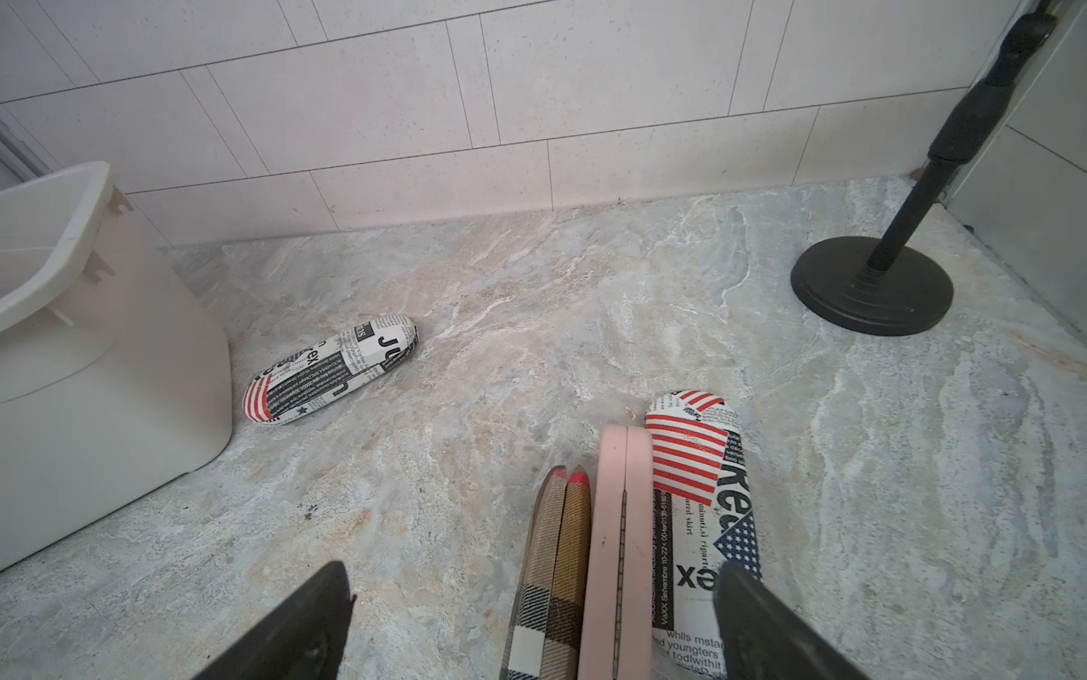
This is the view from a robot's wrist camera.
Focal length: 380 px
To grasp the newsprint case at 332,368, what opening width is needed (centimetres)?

Approx. 5.4 centimeters.

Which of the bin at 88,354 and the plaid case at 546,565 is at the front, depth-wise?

The plaid case.

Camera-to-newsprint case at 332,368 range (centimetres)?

Approx. 34.3 centimeters.

